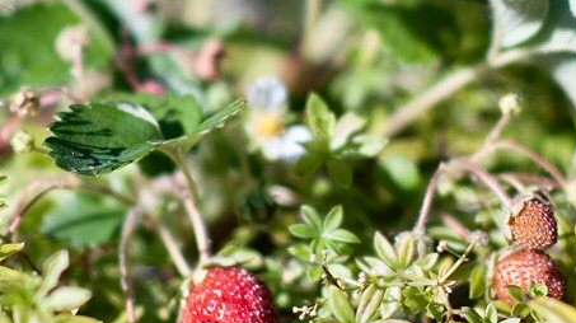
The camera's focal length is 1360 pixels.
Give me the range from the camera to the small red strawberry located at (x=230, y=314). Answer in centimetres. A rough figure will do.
The small red strawberry located at (x=230, y=314) is at a depth of 20 centimetres.
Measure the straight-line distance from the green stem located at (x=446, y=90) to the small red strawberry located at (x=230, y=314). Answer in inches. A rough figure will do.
In the real scene, the green stem located at (x=446, y=90) and the small red strawberry located at (x=230, y=314) are separated by 3 inches, point to point.
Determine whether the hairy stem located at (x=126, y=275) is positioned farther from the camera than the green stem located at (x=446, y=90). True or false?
false
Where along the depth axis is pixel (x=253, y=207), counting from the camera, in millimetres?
The depth of pixel (x=253, y=207) is 219 millimetres.
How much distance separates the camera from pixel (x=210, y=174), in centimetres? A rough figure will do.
The distance from the camera to pixel (x=210, y=174) is 24 centimetres.
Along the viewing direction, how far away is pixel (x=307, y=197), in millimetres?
From the viewpoint of this photo, pixel (x=307, y=197) is 233 millimetres away.
